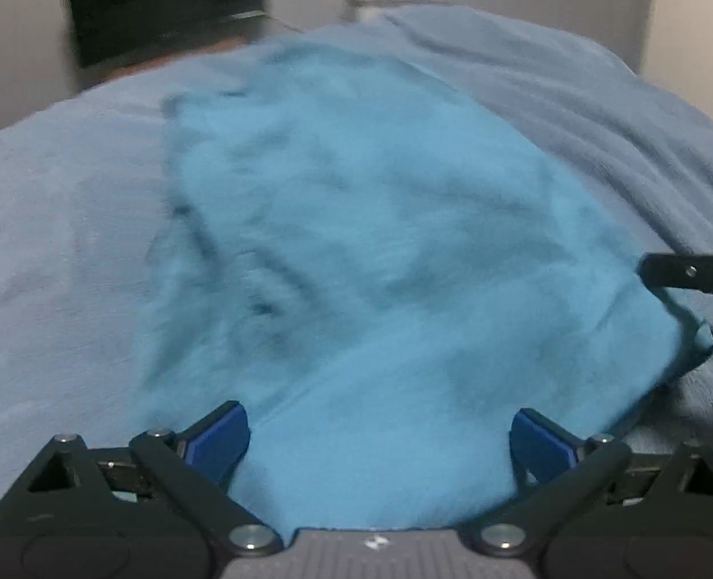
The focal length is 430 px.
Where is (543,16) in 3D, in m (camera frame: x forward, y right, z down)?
(1.706, 0.920, -1.390)

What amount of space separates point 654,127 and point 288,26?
155.2cm

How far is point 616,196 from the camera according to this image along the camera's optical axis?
0.302m

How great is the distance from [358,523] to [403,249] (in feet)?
0.381

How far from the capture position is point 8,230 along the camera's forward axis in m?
0.309

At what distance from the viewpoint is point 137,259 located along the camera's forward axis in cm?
27.3

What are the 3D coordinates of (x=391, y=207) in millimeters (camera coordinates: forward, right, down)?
(209, 17, -40)

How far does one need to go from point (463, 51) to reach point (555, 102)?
0.218m

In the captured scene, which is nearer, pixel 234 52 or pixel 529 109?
pixel 529 109

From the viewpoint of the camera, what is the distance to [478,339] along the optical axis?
16.8 centimetres

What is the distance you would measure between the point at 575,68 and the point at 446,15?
0.327 m

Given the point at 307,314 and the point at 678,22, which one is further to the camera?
the point at 678,22

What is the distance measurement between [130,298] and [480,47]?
625 millimetres

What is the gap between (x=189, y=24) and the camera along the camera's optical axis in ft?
4.273

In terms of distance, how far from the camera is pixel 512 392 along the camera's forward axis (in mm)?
159

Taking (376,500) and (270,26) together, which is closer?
(376,500)

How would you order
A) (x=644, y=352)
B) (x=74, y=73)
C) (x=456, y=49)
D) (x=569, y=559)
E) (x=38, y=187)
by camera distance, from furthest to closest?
(x=74, y=73) > (x=456, y=49) > (x=38, y=187) > (x=644, y=352) > (x=569, y=559)

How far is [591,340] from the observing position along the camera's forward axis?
0.559 feet

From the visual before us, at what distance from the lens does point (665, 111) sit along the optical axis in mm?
430

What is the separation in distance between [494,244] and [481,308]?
0.034 metres

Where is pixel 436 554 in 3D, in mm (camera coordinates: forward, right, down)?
(55, 12, 39)

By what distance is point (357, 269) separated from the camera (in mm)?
187

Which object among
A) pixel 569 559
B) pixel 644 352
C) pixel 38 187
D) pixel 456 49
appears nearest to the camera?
pixel 569 559
